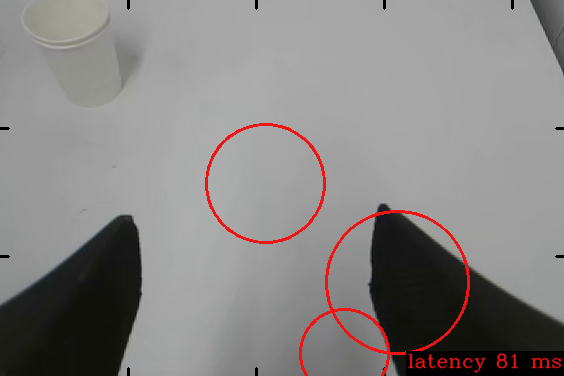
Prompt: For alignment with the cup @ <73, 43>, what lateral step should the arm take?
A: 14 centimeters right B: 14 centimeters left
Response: B: 14 centimeters left

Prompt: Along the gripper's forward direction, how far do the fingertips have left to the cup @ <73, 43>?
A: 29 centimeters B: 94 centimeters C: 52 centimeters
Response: A: 29 centimeters

